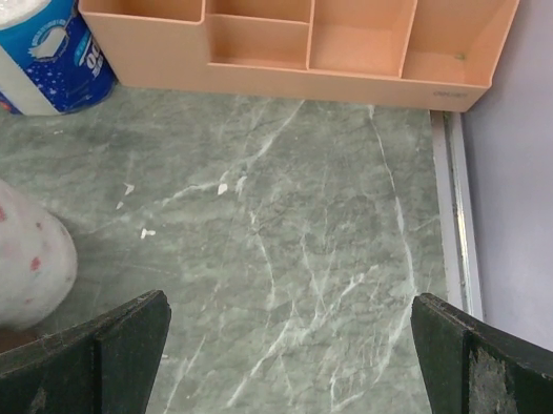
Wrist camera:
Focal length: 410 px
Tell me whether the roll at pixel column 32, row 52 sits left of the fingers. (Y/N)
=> Y
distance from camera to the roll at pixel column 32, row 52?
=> Approx. 27.2 cm
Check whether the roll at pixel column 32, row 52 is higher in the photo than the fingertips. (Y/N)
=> Y
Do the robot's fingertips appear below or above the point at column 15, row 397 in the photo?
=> Above
